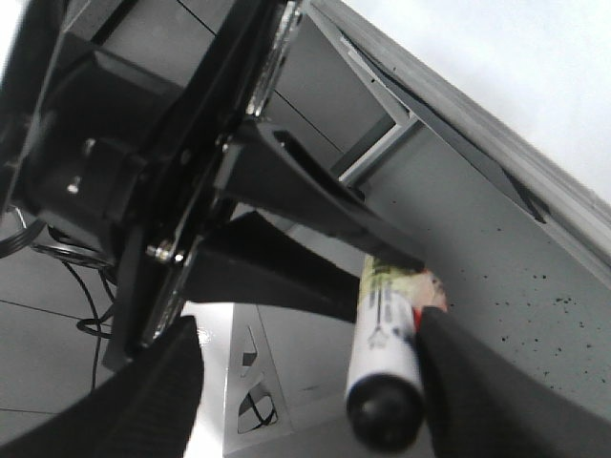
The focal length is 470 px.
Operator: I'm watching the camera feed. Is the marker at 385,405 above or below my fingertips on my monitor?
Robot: Below.
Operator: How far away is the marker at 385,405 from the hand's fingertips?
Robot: 3.1 cm.
